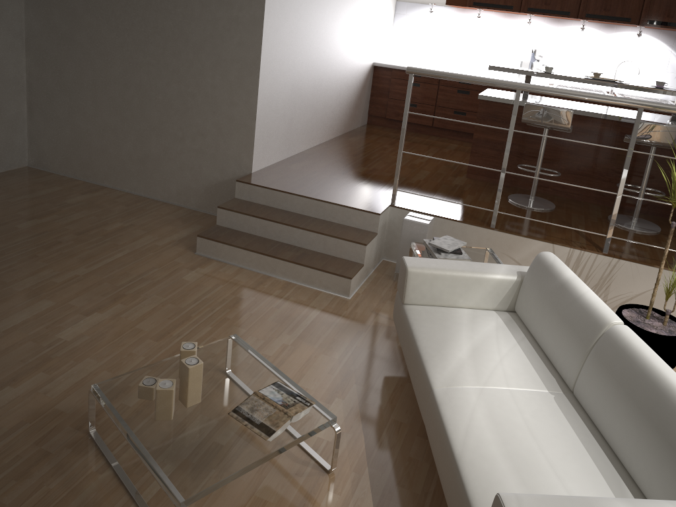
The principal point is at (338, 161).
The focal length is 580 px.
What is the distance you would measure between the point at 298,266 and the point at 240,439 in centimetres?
181

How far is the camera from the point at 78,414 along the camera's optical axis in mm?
2536

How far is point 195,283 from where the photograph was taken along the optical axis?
380cm

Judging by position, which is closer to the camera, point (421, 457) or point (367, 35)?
point (421, 457)

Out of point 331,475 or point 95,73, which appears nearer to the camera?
point 331,475

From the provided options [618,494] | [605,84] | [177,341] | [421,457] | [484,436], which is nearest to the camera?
[618,494]

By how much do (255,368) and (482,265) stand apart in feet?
4.42

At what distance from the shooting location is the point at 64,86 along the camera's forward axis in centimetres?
536

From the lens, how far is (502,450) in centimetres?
205

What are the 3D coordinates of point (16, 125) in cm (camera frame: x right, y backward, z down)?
(-307, -552, -34)

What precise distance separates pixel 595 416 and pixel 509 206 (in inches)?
102

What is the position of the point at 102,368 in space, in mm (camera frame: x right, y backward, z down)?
(-1162, -2854, 1026)

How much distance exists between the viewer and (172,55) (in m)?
4.86

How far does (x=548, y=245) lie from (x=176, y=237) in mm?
2755

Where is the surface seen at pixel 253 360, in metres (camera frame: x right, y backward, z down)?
(-0.39, -2.65, 0.91)

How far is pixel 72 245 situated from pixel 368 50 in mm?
4154

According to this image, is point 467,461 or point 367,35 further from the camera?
point 367,35

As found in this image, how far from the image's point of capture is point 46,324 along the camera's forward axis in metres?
3.16

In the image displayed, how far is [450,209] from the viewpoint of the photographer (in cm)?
446

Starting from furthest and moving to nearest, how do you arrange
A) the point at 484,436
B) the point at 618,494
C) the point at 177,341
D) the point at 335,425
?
1. the point at 177,341
2. the point at 335,425
3. the point at 484,436
4. the point at 618,494

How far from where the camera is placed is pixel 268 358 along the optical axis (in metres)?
3.09

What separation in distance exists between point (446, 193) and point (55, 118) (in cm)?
371

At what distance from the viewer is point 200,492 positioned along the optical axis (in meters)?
1.91
